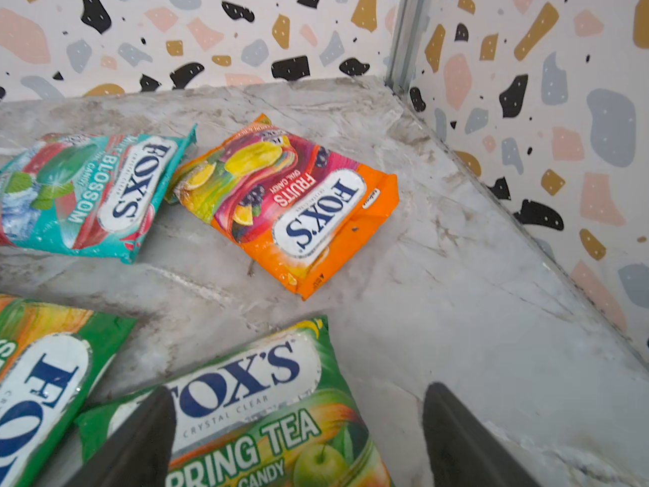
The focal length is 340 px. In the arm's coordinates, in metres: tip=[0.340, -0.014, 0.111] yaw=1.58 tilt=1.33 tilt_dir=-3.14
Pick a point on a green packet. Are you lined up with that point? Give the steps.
Green packet: pixel (244, 437)
Where the gripper would land if lowered straight down: (291, 477)
Offset right in the image: about -0.021 m
Offset up in the image: about 0.013 m
Image right, in the arm's axes = (cos(yaw), sin(yaw)) = (cos(1.58), sin(1.58)) = (-0.009, 1.000)
Image up, in the arm's axes = (-sin(yaw), cos(yaw)) = (-1.000, -0.009)
Move = offset right * image right + offset up * image up = -0.021 * (-0.009, 1.000) + 0.013 * (-1.000, -0.009) = (-0.013, -0.021) m
Goal = tip + move = (0.340, -0.014) + (-0.013, -0.021) = (0.327, -0.035) m
Length of the move = sqrt((-0.013)^2 + (-0.021)^2) = 0.025 m
Lined up (within 0.02 m)? 0.025 >= 0.02, so no
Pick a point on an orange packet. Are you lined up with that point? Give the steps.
Orange packet: pixel (284, 202)
Where the gripper would land if lowered straight down: (291, 477)
Offset right in the image: about -0.007 m
Offset up in the image: about 0.157 m
Image right, in the arm's axes = (cos(yaw), sin(yaw)) = (cos(1.58), sin(1.58)) = (-0.009, 1.000)
Image up, in the arm's axes = (-sin(yaw), cos(yaw)) = (-1.000, -0.009)
Move = offset right * image right + offset up * image up = -0.007 * (-0.009, 1.000) + 0.157 * (-1.000, -0.009) = (-0.157, -0.008) m
Goal = tip + move = (0.340, -0.014) + (-0.157, -0.008) = (0.183, -0.022) m
Length of the move = sqrt((-0.157)^2 + (-0.008)^2) = 0.157 m
Lined up (within 0.02 m)? 0.157 >= 0.02, so no
